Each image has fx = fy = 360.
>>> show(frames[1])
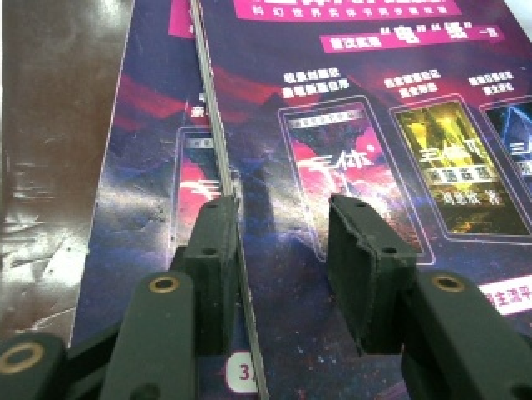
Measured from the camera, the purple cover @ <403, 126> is 5.8 inches away.
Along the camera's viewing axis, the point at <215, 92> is 5.3 inches out.
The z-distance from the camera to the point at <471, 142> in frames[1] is 6.0 inches.
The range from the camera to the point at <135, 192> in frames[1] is 4.5 inches.
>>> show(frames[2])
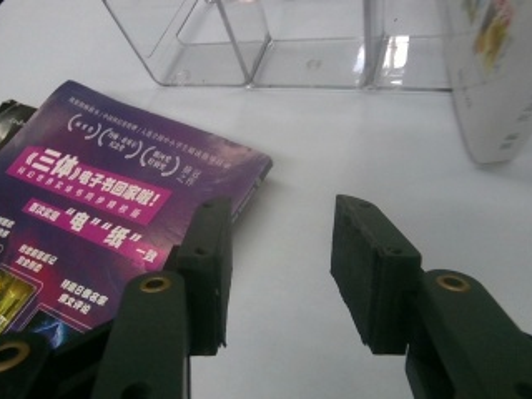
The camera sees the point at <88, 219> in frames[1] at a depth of 4.4 inches.
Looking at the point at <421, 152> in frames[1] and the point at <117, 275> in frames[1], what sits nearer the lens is the point at <117, 275> in frames[1].
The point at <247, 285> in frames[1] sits 3.9 inches from the camera.
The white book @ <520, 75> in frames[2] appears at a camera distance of 5.2 inches.
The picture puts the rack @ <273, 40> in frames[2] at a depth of 10.3 inches.
